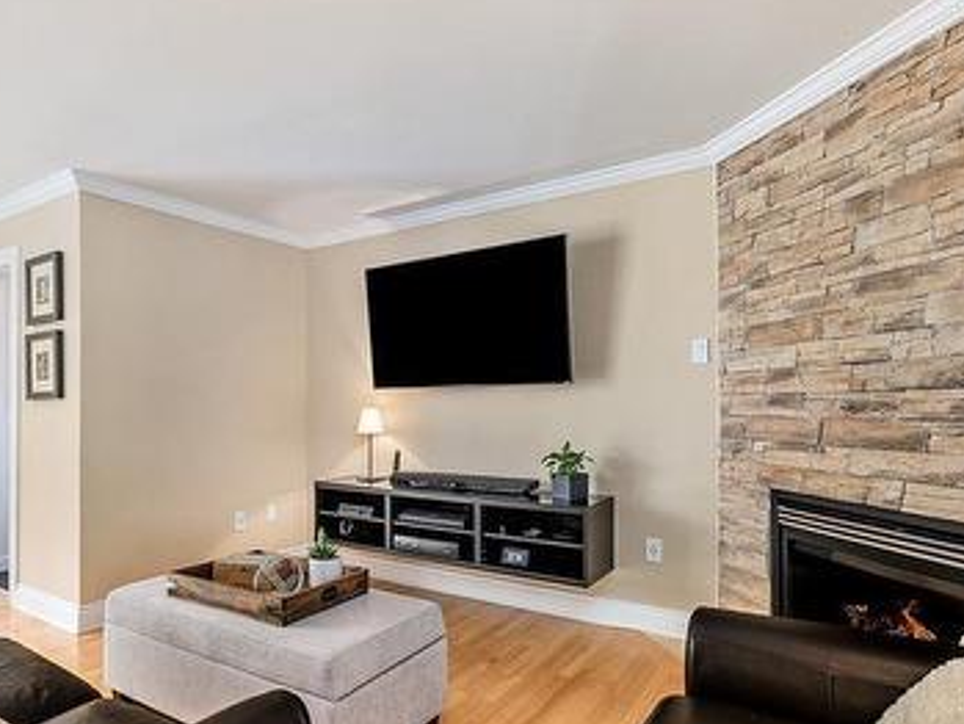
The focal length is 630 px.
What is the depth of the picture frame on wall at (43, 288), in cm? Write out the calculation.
Opposite edges: (44, 252), (43, 324)
Physical size ~ 38.1 cm
Size in the image = sqrt((44 - 43)**2 + (324 - 252)**2) = 72 px
Depth = focal length * physical size / size in the image = 630 * 38.1 / 72 = 333.4 cm
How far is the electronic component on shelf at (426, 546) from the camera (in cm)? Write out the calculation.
Opposite edges: (391, 542), (460, 551)
Physical size ~ 36.4 cm
Size in the image = sqrt((460 - 391)**2 + (551 - 542)**2) = 70 px
Depth = focal length * physical size / size in the image = 630 * 36.4 / 70 = 327.6 cm
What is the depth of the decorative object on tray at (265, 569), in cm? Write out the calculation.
Opposite edges: (211, 567), (308, 575)
Physical size ~ 34.3 cm
Size in the image = sqrt((308 - 211)**2 + (575 - 567)**2) = 97 px
Depth = focal length * physical size / size in the image = 630 * 34.3 / 97 = 222.8 cm
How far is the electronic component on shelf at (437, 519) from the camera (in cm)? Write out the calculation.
Opposite edges: (397, 516), (469, 523)
Physical size ~ 38.0 cm
Size in the image = sqrt((469 - 397)**2 + (523 - 516)**2) = 72 px
Depth = focal length * physical size / size in the image = 630 * 38.0 / 72 = 332.5 cm
